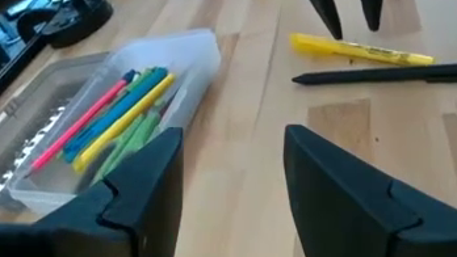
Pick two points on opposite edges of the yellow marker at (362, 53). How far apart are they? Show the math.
Physical size ≈ 12.4 cm
Endpoints: (291, 40), (429, 65)
Size in pixels = √((429 - 291)² + (65 - 40)²) = 140 px
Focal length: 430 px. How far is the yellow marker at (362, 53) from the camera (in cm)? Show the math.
Depth = focal length × physical size / size in pixels = 430 × 12.4 / 140 = 38.1 cm
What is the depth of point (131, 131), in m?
0.372
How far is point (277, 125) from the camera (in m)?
0.337
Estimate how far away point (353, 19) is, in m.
0.407
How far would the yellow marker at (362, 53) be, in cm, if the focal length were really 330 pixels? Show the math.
Depth = focal length × physical size / size in pixels = 330 × 12.4 / 140 = 29.2 cm
